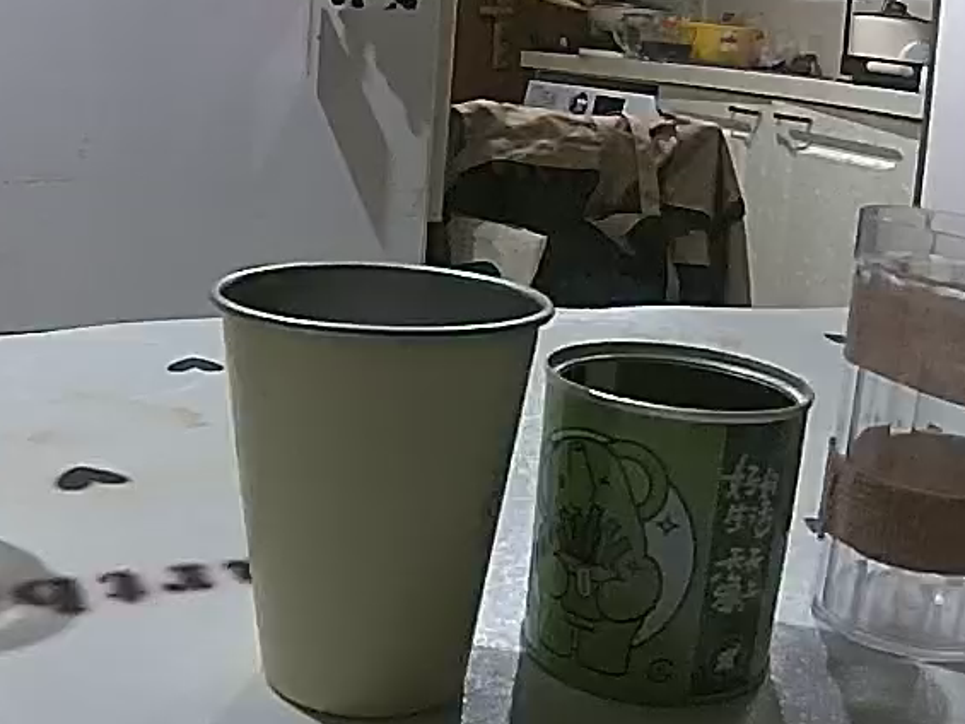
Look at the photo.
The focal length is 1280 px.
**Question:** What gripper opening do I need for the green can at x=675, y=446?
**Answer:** 3 inches

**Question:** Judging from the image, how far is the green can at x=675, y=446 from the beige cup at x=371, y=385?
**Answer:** 3 inches

